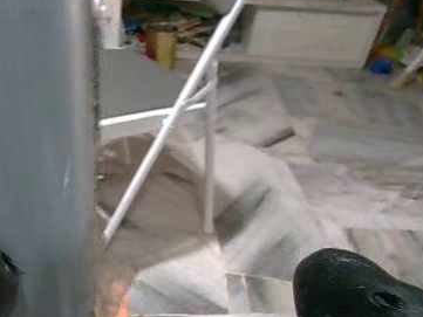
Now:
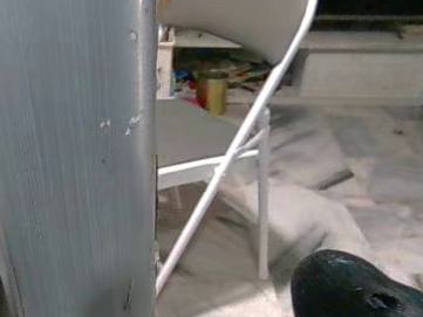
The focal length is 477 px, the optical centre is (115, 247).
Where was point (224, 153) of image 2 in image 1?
[172, 105]
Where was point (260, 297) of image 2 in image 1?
[205, 250]
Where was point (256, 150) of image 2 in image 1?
[202, 103]
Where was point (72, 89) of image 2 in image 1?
out of view
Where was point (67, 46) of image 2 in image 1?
out of view
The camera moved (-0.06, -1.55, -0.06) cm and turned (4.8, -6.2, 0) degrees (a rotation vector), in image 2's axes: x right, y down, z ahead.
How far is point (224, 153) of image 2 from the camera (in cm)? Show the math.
Match in image 1: (172, 105)
Lens distortion: small
Corrected for the turn = (172, 105) rotated by (-4.8, 6.2, 0) degrees = (223, 145)
Parallax in y = 145 - 153 = -8 px, too small to triangulate
Depth by eye ≈ 95.9 cm
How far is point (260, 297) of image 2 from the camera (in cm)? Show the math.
Match in image 1: (205, 250)
Lens distortion: small
Corrected for the turn = (205, 250) rotated by (-4.8, 6.2, 0) degrees = (260, 291)
Parallax in y = 291 - 297 = -6 px, too small to triangulate
Depth by eye ≈ 112.8 cm
